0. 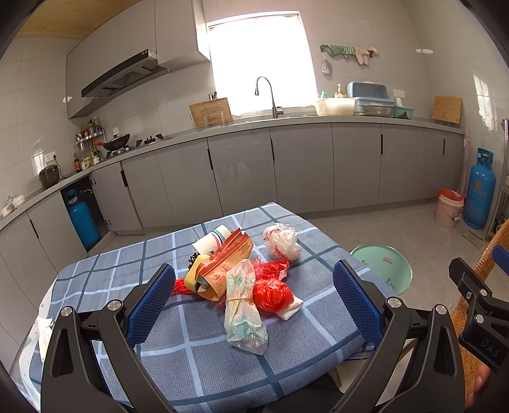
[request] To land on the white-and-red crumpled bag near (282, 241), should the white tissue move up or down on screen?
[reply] Up
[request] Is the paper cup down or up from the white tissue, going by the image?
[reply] Up
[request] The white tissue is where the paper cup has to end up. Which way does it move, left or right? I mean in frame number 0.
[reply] Right
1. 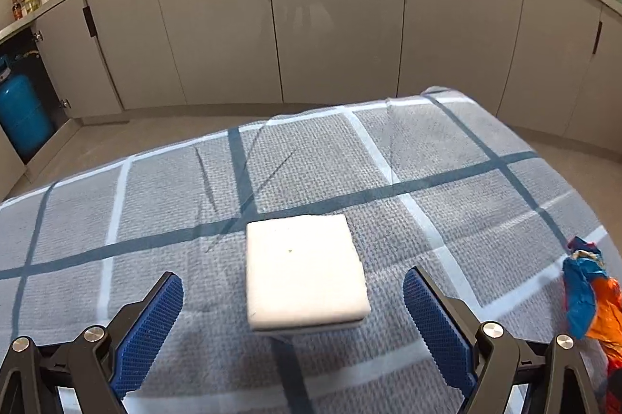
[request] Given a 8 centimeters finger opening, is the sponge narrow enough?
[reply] Yep
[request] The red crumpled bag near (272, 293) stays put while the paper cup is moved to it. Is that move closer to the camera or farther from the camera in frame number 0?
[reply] Closer
